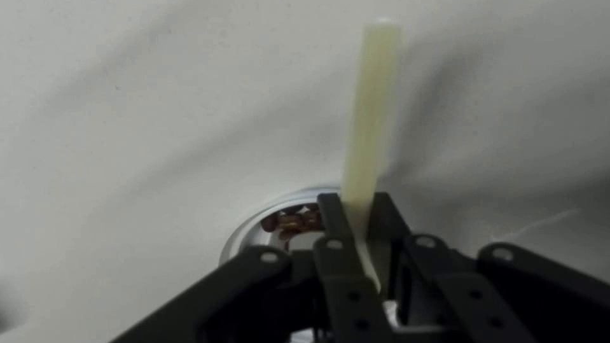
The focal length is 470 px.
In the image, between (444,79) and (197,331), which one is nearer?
(197,331)

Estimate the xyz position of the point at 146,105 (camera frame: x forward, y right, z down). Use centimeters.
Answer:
(18.5, -6.4, -2.7)

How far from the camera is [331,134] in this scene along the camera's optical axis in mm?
190

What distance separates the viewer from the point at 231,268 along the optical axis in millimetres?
113

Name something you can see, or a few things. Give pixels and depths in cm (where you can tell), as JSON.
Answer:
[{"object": "white spoon", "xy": [369, 124]}, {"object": "coffee beans", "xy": [290, 224], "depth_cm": 20.3}, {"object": "white lid", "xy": [249, 233], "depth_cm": 21.8}]

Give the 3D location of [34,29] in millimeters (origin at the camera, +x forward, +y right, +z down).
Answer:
(167, -102, -53)

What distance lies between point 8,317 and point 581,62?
320 mm

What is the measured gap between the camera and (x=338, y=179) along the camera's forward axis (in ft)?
0.664

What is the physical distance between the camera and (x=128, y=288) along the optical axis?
0.825 feet

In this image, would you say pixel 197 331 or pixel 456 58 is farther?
pixel 456 58

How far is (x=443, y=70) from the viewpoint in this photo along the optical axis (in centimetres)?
17.2

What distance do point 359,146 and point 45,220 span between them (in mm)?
165

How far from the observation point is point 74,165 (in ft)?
0.668

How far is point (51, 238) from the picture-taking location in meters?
0.231

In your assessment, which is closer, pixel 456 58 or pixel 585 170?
pixel 456 58

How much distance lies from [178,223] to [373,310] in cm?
14.8

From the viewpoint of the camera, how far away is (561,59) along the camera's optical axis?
169mm
